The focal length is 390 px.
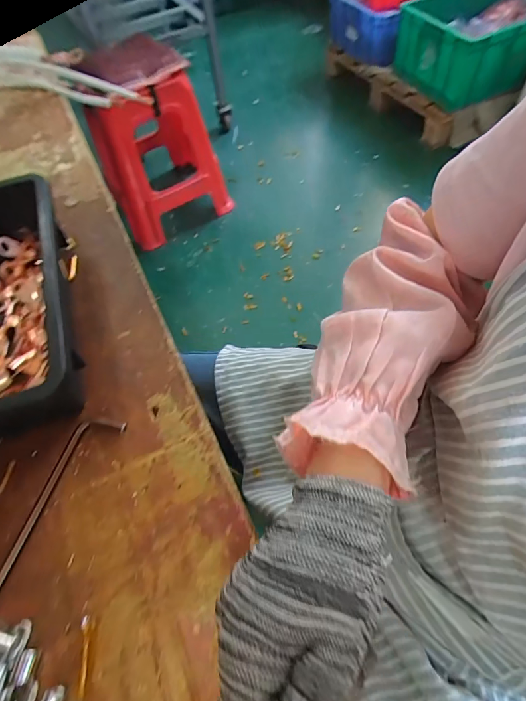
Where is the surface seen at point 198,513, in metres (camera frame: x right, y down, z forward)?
(-0.043, 0.110, 0.262)

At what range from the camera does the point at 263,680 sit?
5.63 inches

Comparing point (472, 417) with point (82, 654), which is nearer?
point (472, 417)

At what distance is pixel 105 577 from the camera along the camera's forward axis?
246mm

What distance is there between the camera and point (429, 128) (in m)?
1.615

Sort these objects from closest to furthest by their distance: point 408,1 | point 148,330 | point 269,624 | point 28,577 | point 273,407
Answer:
point 269,624 < point 28,577 < point 148,330 < point 273,407 < point 408,1

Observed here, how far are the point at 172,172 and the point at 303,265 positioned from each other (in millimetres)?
877

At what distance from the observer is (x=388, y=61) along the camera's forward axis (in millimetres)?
1773

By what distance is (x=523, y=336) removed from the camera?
17.5cm

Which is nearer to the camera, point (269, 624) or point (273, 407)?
point (269, 624)

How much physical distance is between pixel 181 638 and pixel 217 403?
27.7cm

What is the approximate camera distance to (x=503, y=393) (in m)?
0.178

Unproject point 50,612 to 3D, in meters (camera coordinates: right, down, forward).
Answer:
(-0.132, 0.162, 0.240)

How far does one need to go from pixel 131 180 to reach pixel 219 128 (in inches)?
31.66

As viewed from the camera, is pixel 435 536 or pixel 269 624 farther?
pixel 435 536

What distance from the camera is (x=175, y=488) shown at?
271 millimetres

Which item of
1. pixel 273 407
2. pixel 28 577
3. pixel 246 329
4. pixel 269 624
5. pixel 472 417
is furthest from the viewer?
pixel 246 329

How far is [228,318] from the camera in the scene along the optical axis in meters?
1.273

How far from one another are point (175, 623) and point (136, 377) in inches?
6.91

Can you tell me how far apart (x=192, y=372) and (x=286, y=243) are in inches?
41.36

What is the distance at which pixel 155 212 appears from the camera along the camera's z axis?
4.660 ft

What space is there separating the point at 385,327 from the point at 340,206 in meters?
1.435

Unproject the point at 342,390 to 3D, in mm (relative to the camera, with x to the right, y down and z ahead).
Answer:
(46, 23, 226)
